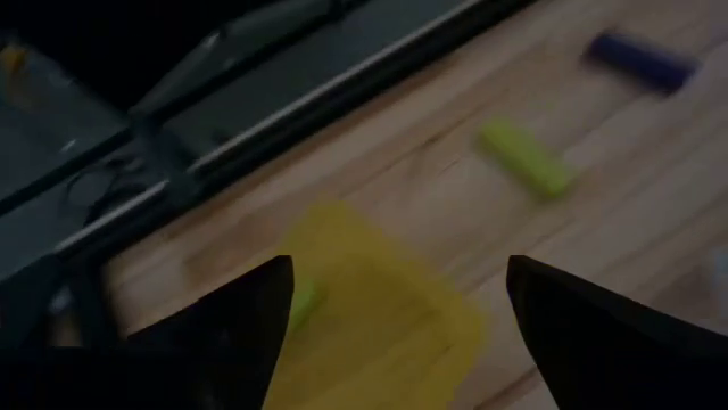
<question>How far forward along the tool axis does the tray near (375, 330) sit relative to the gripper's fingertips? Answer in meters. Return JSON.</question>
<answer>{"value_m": 0.110}</answer>
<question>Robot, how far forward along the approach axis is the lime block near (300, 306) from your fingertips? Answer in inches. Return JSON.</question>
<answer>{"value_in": 4.6}</answer>
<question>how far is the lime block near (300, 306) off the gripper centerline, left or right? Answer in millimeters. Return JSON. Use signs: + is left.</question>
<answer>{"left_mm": 55}</answer>
